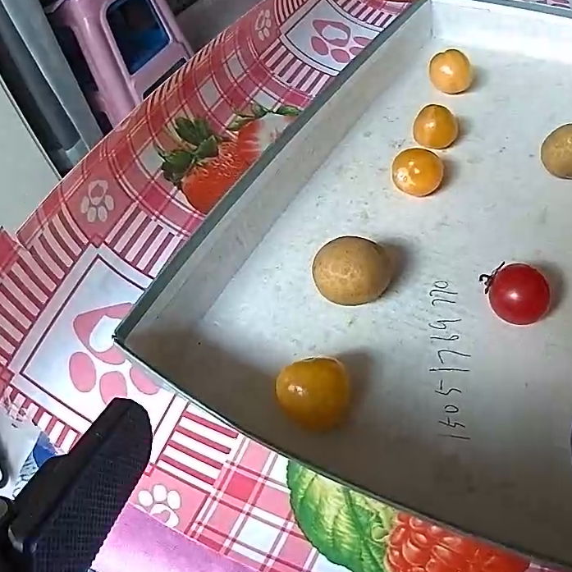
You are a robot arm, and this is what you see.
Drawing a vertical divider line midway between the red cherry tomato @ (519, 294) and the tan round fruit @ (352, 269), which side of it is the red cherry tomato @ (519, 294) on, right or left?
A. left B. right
B

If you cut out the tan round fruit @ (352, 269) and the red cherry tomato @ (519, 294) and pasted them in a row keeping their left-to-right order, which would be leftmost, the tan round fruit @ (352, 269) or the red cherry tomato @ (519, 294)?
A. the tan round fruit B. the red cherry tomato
A

